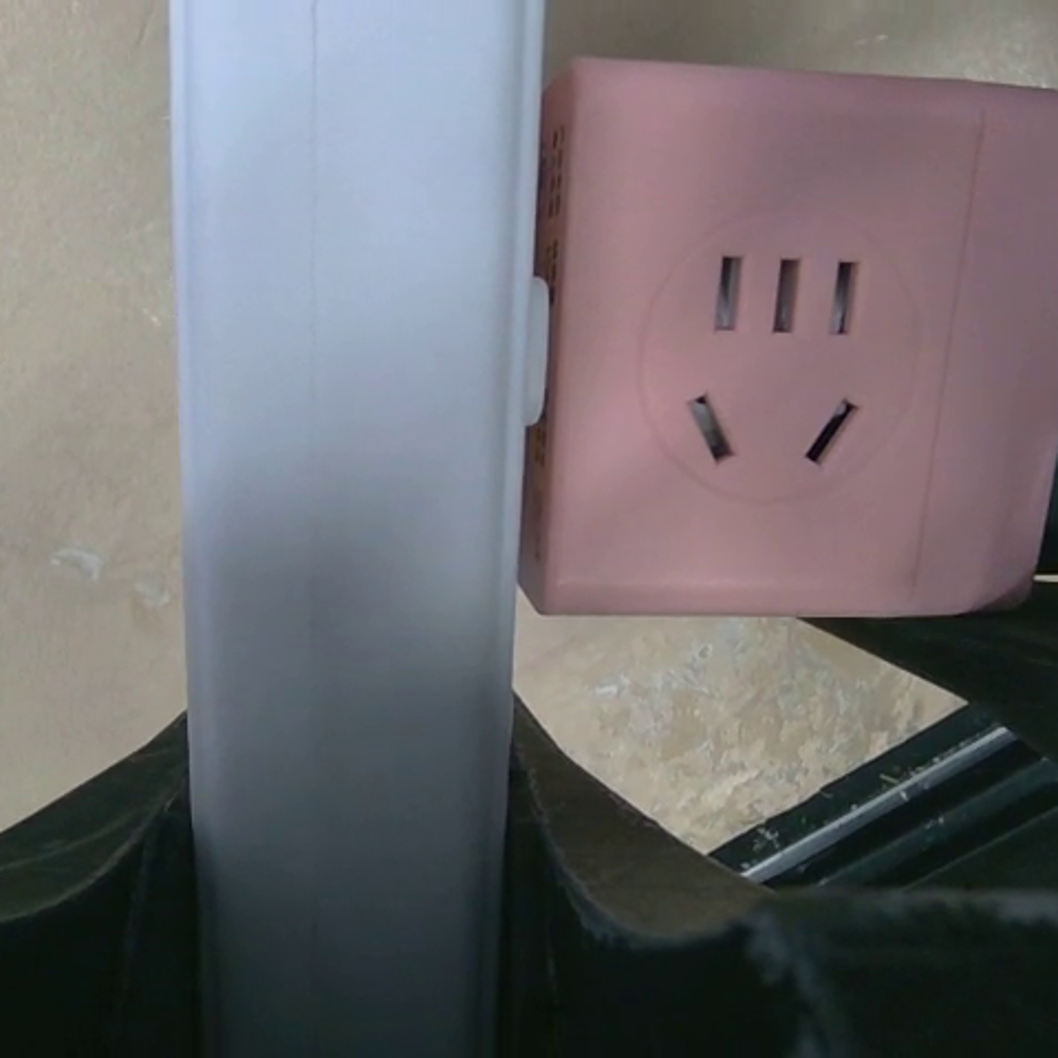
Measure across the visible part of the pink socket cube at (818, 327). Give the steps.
Physical span ≈ 5.6 cm
Edge pixels: (805, 614), (830, 75)
Span in pixels = √((830 − 805)² + (614 − 75)²) = 540 px
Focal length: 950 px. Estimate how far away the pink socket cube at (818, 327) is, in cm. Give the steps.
Depth = focal length × physical span / span in pixels = 950 × 5.6 / 540 = 9.9 cm
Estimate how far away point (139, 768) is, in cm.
10.1
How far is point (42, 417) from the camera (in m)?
0.256
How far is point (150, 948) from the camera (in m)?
0.076
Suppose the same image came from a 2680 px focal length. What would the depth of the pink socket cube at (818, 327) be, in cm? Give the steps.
Depth = focal length × physical span / span in pixels = 2680 × 5.6 / 540 = 27.8 cm
